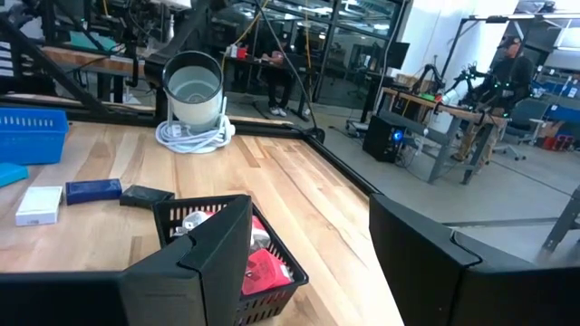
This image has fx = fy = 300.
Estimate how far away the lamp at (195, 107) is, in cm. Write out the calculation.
Actual size ≈ 20.1 cm
Edge pixels: (195, 51), (195, 152)
Apparent size = 152 − 51 = 101 px
Distance from the camera = focal length × actual size / apparent size = 300 × 20.1 / 101 = 59.7 cm
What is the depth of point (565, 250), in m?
2.22
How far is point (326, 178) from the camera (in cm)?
61.9
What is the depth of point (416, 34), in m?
3.69
